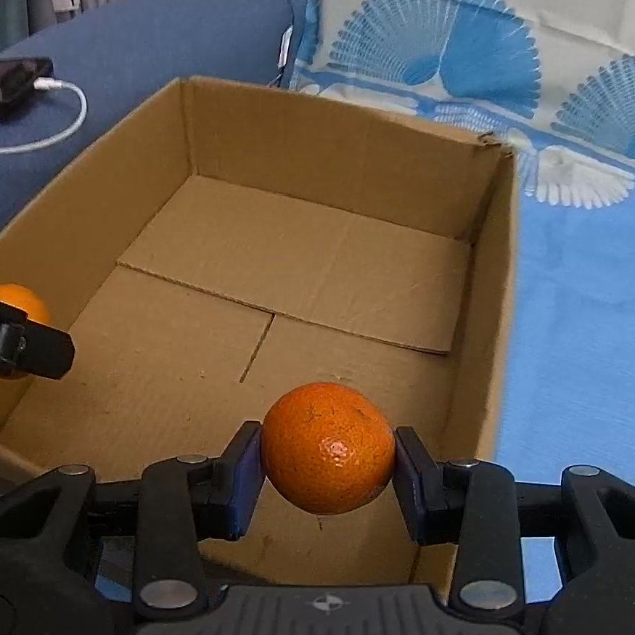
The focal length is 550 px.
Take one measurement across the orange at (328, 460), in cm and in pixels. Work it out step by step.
Actual size ≈ 3.3 cm
Edge pixels: (328, 383), (328, 514)
Size in pixels = 514 − 383 = 131 px
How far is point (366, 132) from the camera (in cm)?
41.1
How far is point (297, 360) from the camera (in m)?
0.36
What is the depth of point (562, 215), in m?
0.53
